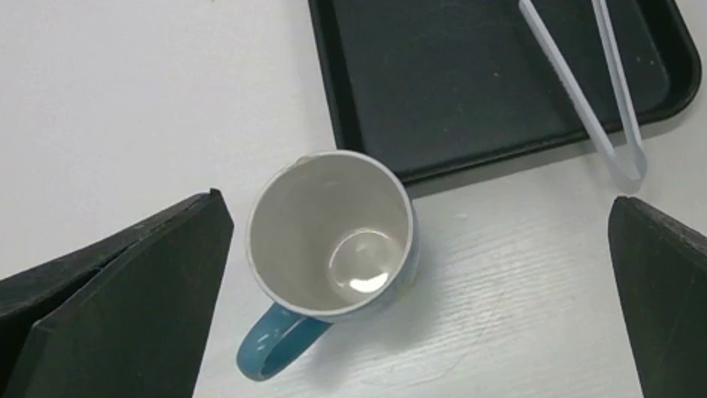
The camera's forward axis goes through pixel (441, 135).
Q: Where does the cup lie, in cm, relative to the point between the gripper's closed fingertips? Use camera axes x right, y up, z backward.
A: (-6.3, -5.4, -25.8)
